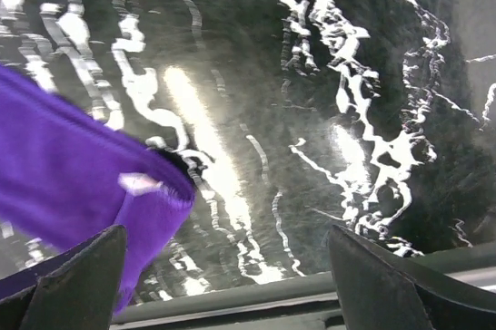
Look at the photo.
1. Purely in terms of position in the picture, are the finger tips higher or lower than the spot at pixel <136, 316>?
In the picture, the finger tips appear higher than the spot at pixel <136, 316>.
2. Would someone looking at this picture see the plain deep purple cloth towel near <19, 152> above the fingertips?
Yes.
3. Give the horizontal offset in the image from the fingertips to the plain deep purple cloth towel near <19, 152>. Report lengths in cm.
17.9 cm left or so.
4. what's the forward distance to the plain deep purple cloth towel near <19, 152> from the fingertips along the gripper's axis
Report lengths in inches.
Estimated 5.5 in.
